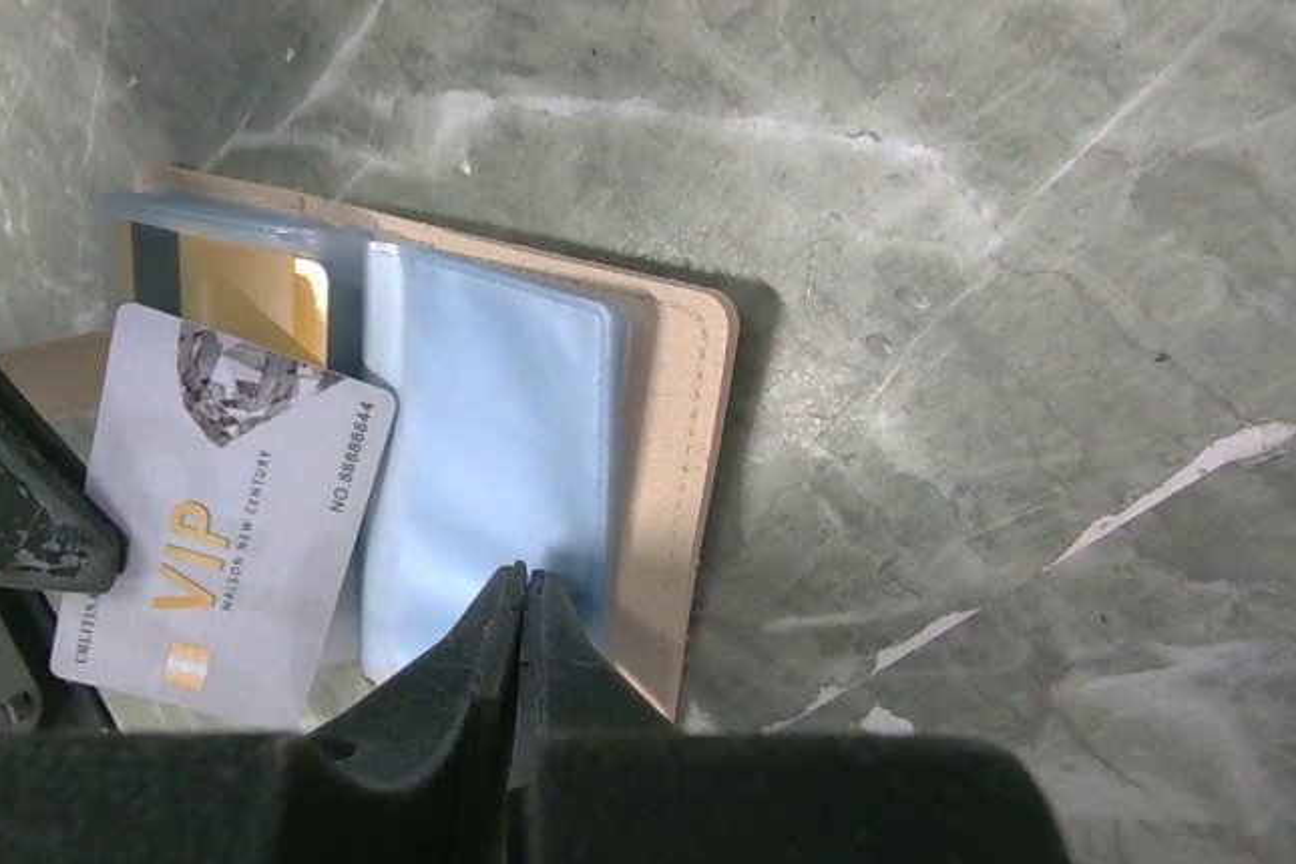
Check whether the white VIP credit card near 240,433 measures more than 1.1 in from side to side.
yes

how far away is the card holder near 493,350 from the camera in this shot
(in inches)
5.8 in

